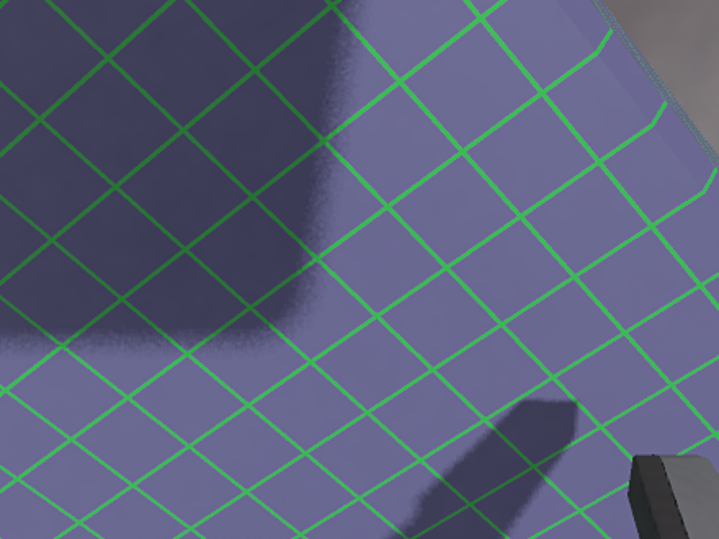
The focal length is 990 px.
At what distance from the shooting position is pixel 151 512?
4.30 inches

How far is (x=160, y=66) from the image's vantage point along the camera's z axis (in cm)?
8.1

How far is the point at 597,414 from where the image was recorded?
101 mm

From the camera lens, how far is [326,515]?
10.9 cm

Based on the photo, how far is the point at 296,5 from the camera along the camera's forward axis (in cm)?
7.8

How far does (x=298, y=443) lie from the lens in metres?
0.10

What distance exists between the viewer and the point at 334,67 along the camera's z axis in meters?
0.08

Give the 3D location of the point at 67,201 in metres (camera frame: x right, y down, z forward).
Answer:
(-0.026, -0.006, 0.088)

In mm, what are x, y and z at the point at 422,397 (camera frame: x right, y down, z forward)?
(6, 13, 100)

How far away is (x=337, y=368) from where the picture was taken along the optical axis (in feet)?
0.32

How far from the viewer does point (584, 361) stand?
3.82 inches

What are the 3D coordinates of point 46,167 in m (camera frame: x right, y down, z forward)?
(-0.027, -0.009, 0.087)
